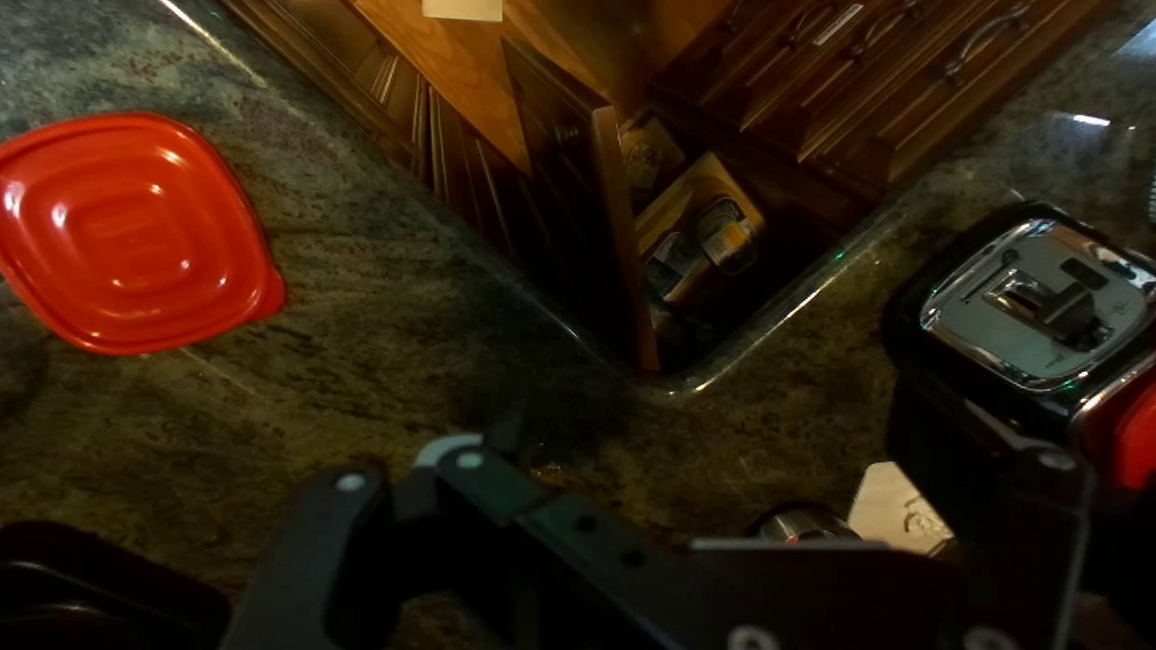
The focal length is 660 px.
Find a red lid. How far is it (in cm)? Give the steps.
Pixel: (135, 234)
Edges: (85, 117), (168, 349)
Size in the image = √((168 - 85)² + (349 - 117)²) = 246 px
Physical size ≈ 16.0 cm
Depth = focal length · physical size / size in the image = 660 · 16.0 / 246 = 42.9 cm
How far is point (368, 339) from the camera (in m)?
0.514
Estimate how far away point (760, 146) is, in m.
0.840
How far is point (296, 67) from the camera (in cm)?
44.9
